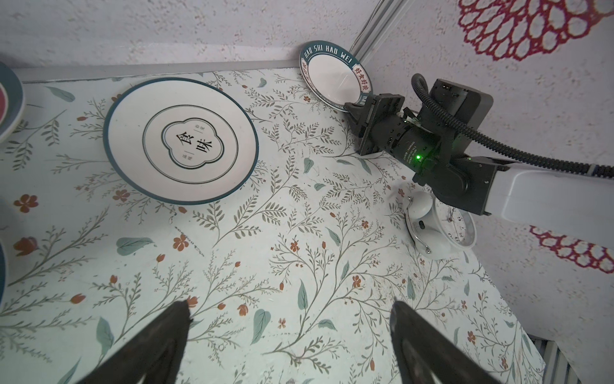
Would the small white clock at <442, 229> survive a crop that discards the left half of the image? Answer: yes
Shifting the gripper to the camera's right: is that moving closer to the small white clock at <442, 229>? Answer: yes
